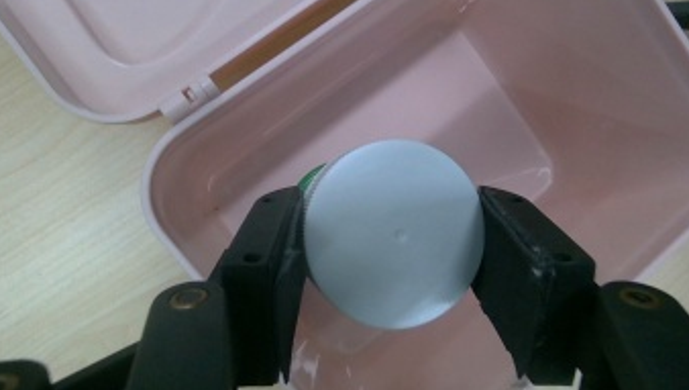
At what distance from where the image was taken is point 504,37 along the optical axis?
274 mm

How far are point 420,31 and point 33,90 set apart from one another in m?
0.239

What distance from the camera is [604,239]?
0.220 metres

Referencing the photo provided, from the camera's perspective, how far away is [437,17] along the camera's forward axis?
0.293m

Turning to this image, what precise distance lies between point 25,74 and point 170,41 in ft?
0.456

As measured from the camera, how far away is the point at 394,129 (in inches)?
11.43

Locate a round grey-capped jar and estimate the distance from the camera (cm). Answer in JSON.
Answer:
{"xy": [394, 233], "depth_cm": 9.3}

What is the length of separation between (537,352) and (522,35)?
0.232 meters

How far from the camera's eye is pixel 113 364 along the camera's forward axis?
64 mm

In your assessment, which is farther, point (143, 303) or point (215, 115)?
point (143, 303)

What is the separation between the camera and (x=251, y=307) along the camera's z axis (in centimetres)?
7.3

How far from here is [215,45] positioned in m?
0.167

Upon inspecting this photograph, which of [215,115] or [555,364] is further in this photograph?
[215,115]

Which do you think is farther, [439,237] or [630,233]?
[630,233]

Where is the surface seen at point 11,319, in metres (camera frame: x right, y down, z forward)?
(-0.189, 0.071, 0.250)

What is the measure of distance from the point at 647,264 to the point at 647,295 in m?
0.140

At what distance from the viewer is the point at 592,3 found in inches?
8.17

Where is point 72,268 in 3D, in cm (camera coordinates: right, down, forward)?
(-15.8, 4.3, 25.7)
